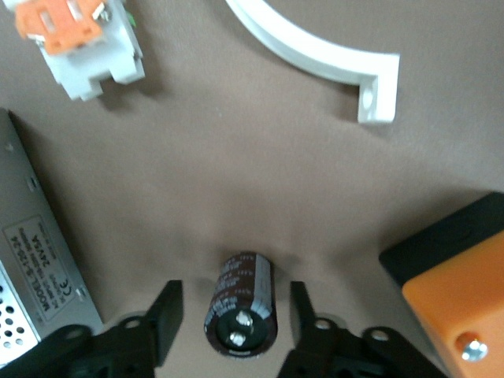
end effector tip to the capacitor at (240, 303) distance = 50 mm
